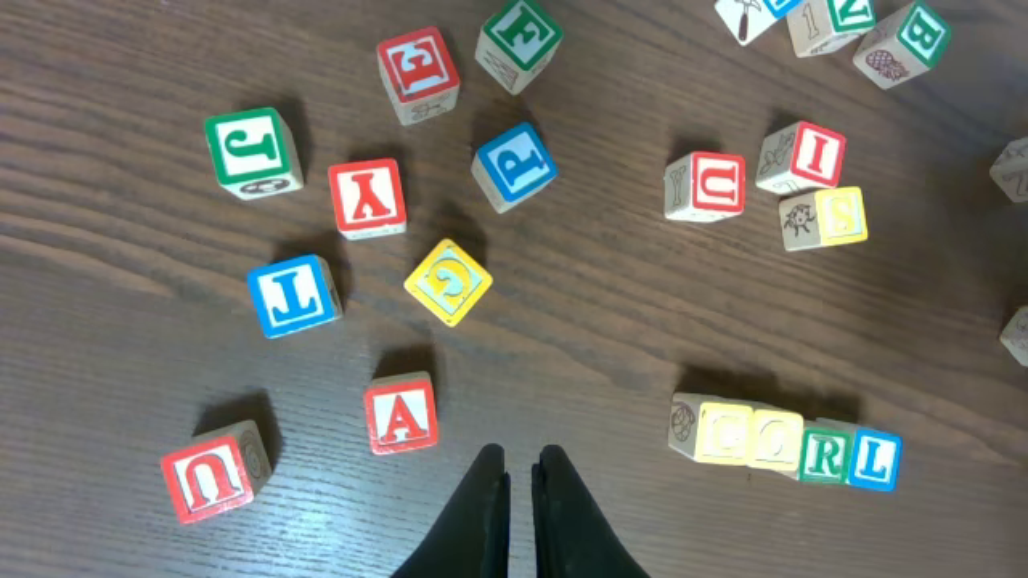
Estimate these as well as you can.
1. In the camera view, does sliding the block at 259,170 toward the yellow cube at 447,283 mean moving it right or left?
right
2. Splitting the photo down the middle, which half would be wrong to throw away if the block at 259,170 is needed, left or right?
left
